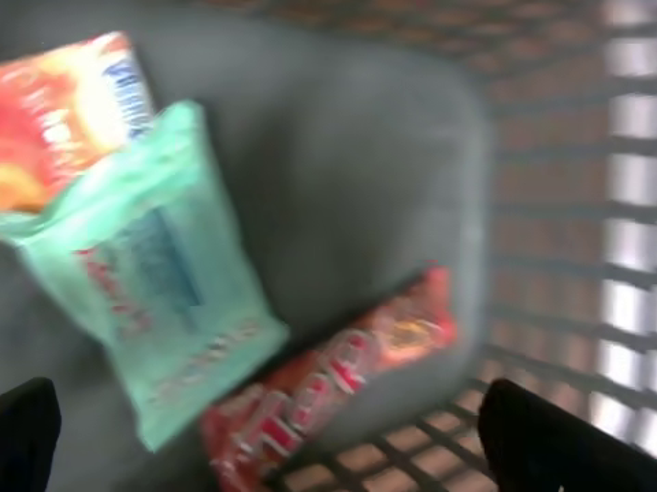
| fingertips to the packet located at (21, 120) | 13 cm. |
| distance camera to the red snack pack located at (258, 425) | 22 cm. |
| Vertical TCP aim correction toward the red snack pack located at (258, 425) (wrist cam) | Down. |
